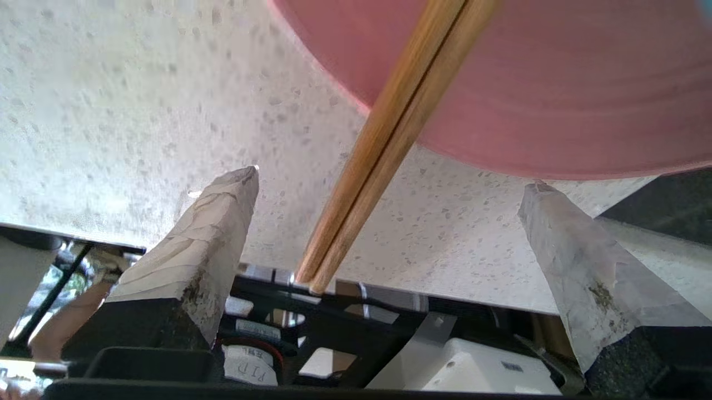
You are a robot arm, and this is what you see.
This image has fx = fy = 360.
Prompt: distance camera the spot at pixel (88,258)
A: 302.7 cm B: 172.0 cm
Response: B: 172.0 cm

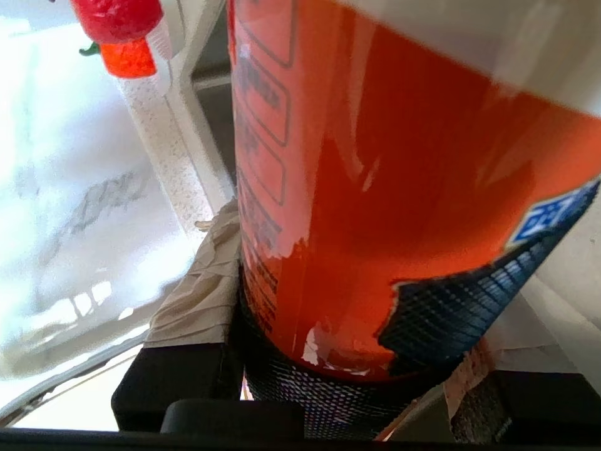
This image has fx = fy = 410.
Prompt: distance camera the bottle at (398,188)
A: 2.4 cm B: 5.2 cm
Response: B: 5.2 cm

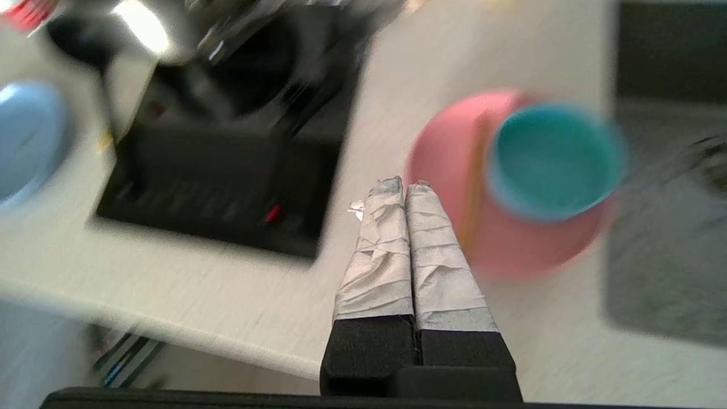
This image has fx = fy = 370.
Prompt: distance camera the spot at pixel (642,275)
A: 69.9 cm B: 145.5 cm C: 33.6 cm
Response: C: 33.6 cm

